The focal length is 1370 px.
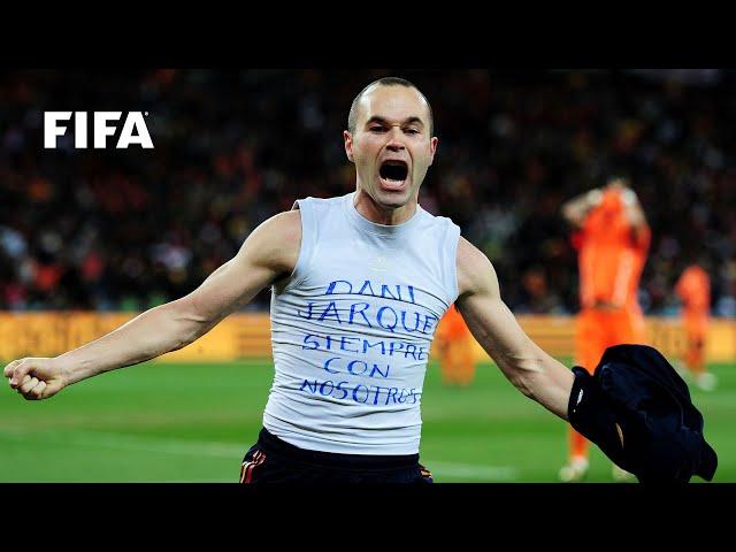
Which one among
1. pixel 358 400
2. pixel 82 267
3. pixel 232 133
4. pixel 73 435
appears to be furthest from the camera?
pixel 232 133

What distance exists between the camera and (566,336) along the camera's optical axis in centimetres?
2691

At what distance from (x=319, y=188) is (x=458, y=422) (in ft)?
51.6

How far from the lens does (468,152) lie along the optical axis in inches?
1331

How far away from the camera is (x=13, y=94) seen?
31.0 meters

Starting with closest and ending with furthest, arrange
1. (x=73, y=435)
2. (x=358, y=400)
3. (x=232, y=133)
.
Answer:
(x=358, y=400), (x=73, y=435), (x=232, y=133)

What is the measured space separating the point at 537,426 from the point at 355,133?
1104 centimetres

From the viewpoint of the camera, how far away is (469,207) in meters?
31.2

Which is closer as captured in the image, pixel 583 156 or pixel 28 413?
pixel 28 413

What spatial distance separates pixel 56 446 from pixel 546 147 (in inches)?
904

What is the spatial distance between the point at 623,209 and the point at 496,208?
1997 centimetres

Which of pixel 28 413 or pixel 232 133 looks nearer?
pixel 28 413

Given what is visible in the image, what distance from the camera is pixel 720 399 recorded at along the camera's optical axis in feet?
63.5

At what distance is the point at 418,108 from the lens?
4676mm

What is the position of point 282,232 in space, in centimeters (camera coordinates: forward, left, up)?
(465, 29, 15)

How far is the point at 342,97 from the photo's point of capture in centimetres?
3334

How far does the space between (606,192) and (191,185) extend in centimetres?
1953

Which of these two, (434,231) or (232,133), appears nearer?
(434,231)

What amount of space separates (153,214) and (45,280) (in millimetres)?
3643

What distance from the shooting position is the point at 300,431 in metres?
4.68

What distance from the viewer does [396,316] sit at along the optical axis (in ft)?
15.5

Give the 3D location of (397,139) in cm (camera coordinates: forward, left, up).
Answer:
(465, -10, 46)

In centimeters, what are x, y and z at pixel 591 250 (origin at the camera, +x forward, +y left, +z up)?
(1163, -190, 22)
